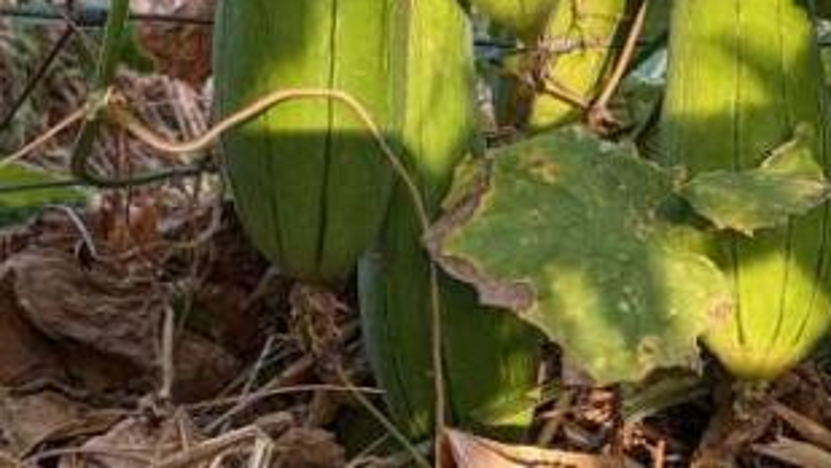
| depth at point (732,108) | 1.26 m |
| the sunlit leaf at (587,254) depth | 1.18 m |
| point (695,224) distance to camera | 1.21 m |
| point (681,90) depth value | 1.27 m |
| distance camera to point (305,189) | 1.18 m |
